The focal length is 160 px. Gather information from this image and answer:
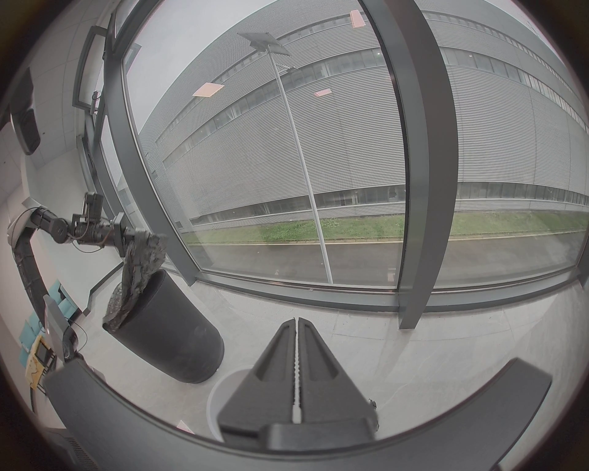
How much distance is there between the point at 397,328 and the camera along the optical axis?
0.51 meters

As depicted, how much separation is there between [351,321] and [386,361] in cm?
22.2

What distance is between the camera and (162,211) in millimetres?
913

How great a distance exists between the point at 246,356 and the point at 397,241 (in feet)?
2.54

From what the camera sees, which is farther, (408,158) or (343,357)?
(343,357)

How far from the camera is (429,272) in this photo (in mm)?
340

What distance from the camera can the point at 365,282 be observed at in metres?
0.68

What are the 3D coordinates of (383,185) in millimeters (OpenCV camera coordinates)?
(272, -157, 439)

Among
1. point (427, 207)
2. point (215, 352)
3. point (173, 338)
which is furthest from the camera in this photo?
point (215, 352)

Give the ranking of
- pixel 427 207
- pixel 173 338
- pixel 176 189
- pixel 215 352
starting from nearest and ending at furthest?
pixel 427 207 → pixel 173 338 → pixel 215 352 → pixel 176 189

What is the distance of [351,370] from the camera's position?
44.5cm

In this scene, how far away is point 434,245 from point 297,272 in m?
0.62

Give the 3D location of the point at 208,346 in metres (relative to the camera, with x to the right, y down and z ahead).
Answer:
(-0.356, 0.453, 0.523)

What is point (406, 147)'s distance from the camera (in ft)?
1.12

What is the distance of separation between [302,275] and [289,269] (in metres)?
0.08

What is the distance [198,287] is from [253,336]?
72.7cm

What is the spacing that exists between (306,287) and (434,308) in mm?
607

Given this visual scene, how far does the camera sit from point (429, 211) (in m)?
0.27

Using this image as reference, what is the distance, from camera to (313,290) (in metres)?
0.78

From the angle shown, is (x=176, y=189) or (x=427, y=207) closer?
(x=427, y=207)

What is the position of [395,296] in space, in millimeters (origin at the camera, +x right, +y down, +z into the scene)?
(440, 266, 599)

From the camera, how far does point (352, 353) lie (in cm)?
49.9

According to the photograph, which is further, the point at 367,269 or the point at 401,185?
the point at 367,269
